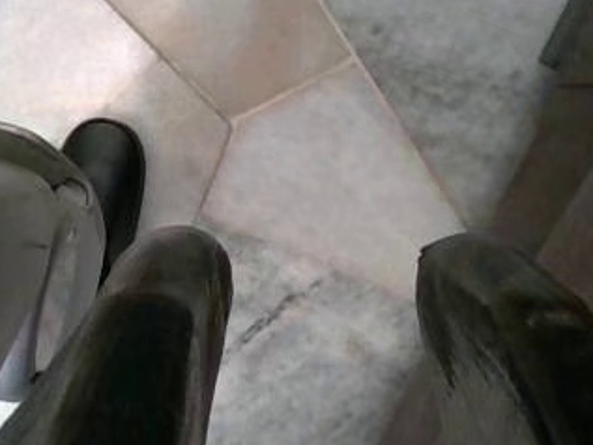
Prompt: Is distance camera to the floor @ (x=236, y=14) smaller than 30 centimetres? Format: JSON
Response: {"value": false}

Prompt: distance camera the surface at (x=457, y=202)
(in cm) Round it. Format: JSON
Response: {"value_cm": 64}

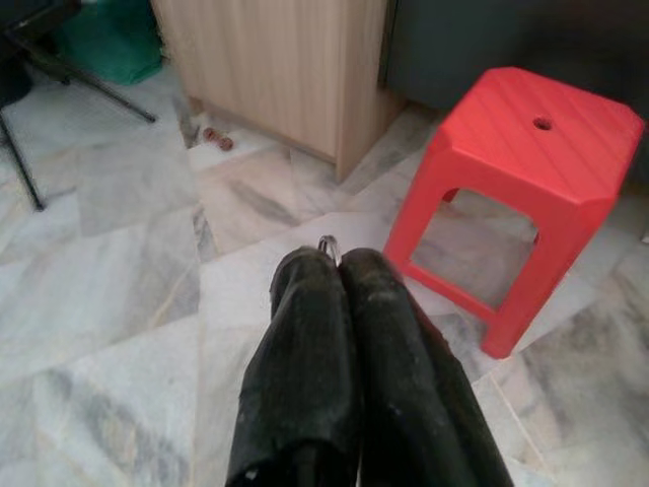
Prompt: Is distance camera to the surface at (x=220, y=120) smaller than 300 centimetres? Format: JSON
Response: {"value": true}

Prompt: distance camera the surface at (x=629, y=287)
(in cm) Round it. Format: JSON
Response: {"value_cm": 96}

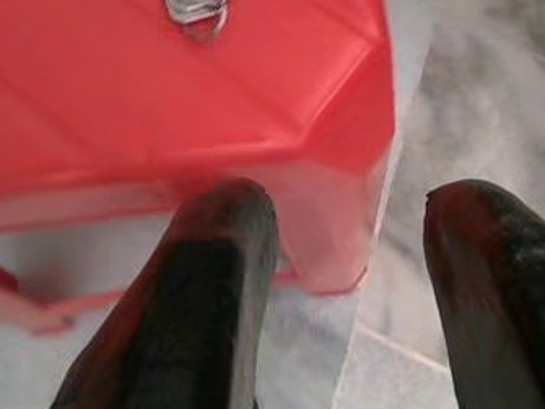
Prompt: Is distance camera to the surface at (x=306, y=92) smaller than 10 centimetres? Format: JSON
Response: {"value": false}

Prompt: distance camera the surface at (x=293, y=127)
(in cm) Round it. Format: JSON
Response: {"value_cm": 23}

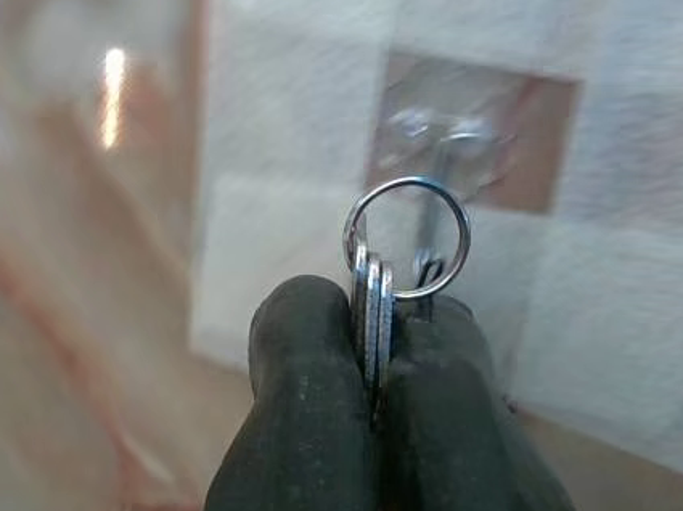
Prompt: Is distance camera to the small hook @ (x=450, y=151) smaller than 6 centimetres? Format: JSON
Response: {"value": false}

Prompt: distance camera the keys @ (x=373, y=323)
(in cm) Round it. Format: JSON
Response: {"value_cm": 10}

